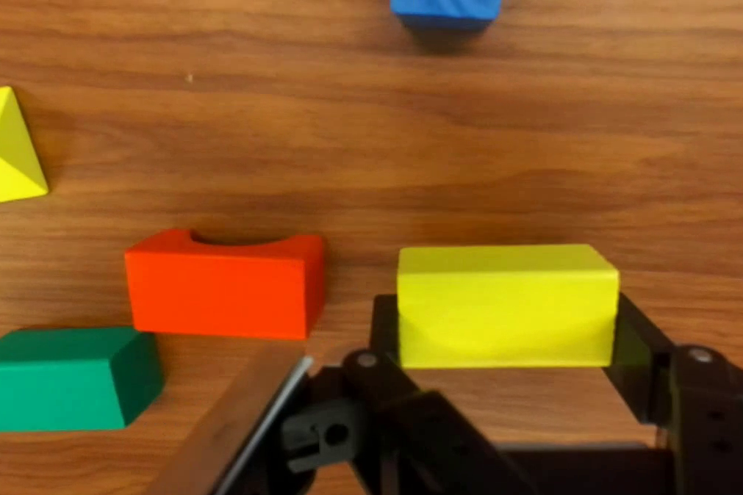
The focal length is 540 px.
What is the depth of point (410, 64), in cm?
18.2
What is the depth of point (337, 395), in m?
0.116
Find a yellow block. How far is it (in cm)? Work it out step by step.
Pixel: (505, 305)
Edge pixels: (398, 307), (617, 305)
Size in the image = sqrt((617 - 398)^2 + (307 - 305)^2) = 219 px
True size: about 6.0 cm
Distance from the camera = focal length * true size / size in the image = 540 * 6.0 / 219 = 14.8 cm
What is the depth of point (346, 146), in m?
0.192
